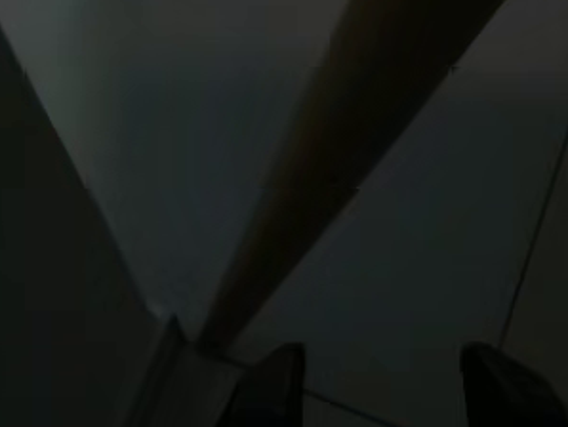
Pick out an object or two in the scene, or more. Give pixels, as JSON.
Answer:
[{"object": "tan wooden table leg", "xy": [387, 73]}]

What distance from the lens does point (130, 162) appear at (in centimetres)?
72.6

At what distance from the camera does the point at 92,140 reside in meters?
0.735

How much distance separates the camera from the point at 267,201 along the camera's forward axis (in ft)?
1.367

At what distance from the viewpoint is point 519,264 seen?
27.95 inches

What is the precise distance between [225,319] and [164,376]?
3.54 inches

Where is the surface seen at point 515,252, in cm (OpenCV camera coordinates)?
(22.3, 3.8, 71.3)

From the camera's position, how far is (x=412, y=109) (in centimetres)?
30.9

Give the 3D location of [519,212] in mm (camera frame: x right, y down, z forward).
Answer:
(231, 0, 728)

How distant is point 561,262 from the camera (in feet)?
2.341

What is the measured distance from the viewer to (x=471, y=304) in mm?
694

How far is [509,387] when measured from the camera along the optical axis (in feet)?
0.287
